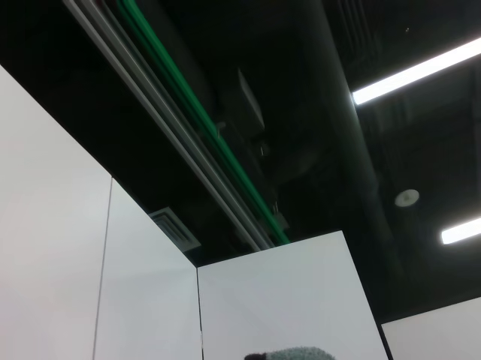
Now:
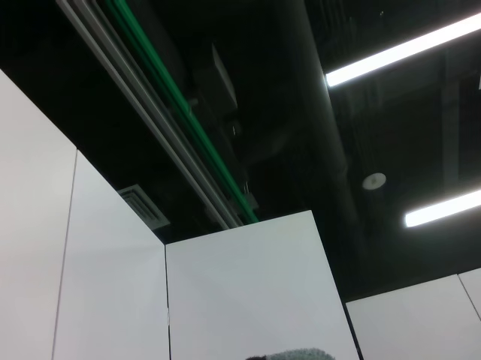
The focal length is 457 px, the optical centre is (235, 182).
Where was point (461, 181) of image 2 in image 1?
out of view
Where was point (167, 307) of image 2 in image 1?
[201, 330]
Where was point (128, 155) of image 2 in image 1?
[159, 179]
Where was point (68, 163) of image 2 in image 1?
[103, 191]
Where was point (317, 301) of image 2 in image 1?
[351, 324]
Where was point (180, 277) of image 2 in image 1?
[212, 300]
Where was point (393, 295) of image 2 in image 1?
[430, 316]
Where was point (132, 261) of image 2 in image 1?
[165, 284]
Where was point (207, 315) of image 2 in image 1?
[239, 338]
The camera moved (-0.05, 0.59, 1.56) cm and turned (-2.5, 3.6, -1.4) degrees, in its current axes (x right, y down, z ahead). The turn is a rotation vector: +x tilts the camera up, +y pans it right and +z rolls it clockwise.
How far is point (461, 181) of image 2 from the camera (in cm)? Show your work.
In image 1: out of view, so can't triangulate
Depth by eye ~ 430.5 cm
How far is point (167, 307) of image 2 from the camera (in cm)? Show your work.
In image 1: (201, 330)
Lens distortion: small
Corrected for the turn = (201, 330) rotated by (2.5, -3.6, 1.4) degrees = (169, 308)
Disparity in x = 169 - 167 = 2 px, too small to triangulate
Depth by eye ~ 107.9 cm
